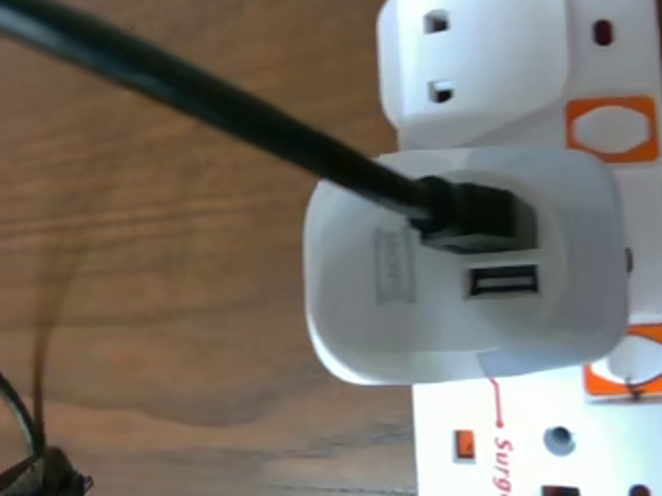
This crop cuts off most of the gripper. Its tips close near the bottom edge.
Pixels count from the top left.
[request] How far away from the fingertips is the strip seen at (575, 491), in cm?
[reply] ~7.3cm
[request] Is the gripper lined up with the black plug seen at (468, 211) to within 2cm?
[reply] no
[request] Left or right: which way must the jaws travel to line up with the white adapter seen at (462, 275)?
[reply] right
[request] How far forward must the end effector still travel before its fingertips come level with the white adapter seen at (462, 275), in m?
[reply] ~0.039m
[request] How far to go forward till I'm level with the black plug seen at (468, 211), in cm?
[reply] ~1.4cm
